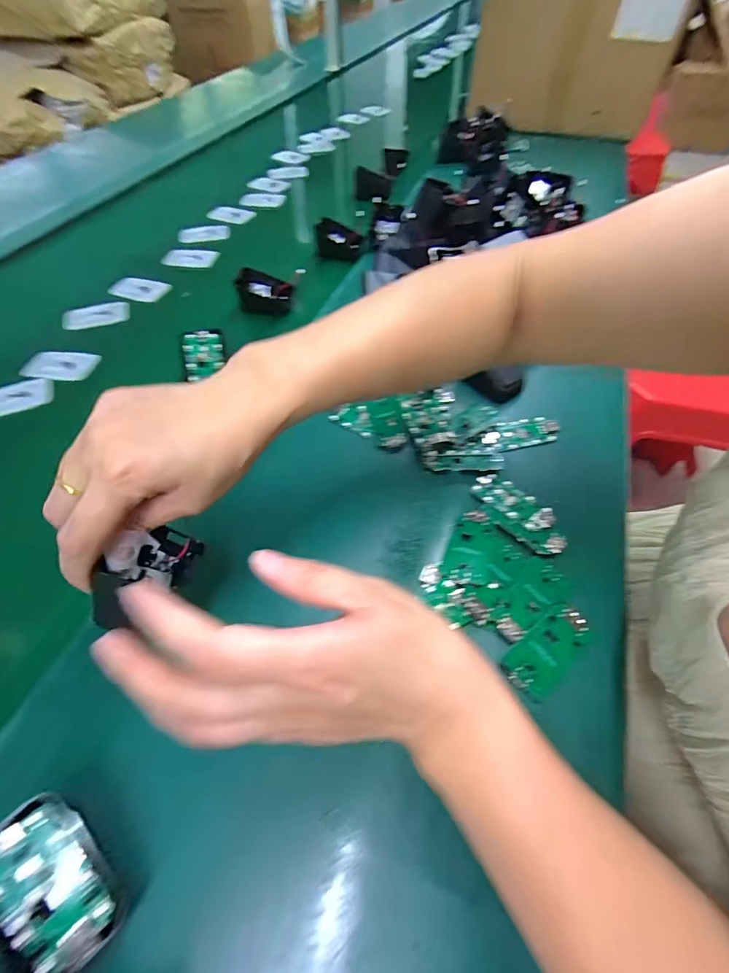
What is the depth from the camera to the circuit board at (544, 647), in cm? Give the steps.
Opposite edges: (584, 617), (514, 687)
Physical span across the line of sight ≈ 6.4 cm
Span in the image = √((584 − 514)² + (687 − 617)²) = 99 px
Focal length ≈ 410 px
Depth = focal length × physical span ÷ span in the image = 410 × 6.4 ÷ 99 = 26.5 cm
